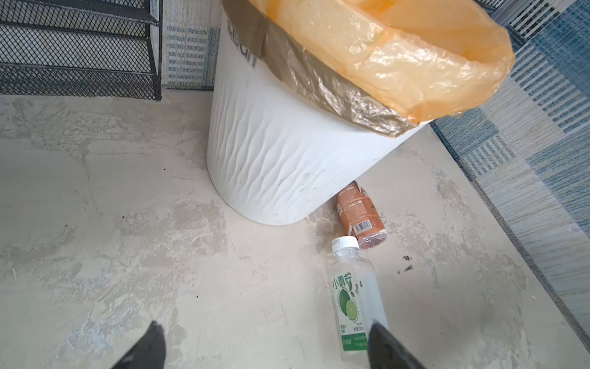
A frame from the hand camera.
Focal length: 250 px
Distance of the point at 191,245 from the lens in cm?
33.4
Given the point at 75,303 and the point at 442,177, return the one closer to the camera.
point at 75,303
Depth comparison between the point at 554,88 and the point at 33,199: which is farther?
point at 554,88
